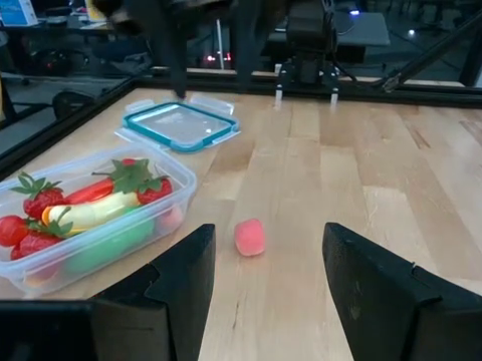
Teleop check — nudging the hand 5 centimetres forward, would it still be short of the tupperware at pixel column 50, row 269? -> yes
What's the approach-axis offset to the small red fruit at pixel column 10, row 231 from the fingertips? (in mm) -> about 128 millimetres
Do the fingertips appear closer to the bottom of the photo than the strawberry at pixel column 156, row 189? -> yes
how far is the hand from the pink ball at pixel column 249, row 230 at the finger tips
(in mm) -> about 175 millimetres
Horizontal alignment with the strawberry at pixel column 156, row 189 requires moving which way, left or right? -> left
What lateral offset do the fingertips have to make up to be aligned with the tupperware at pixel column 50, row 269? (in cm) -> left: 14.4 centimetres
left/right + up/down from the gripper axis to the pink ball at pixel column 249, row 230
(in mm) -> left: 1 millimetre, down: 79 millimetres
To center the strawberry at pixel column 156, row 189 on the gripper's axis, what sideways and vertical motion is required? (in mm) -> left: 85 millimetres, down: 49 millimetres
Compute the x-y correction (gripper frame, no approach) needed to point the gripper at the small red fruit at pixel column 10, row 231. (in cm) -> left: 18.9 centimetres, down: 6.6 centimetres
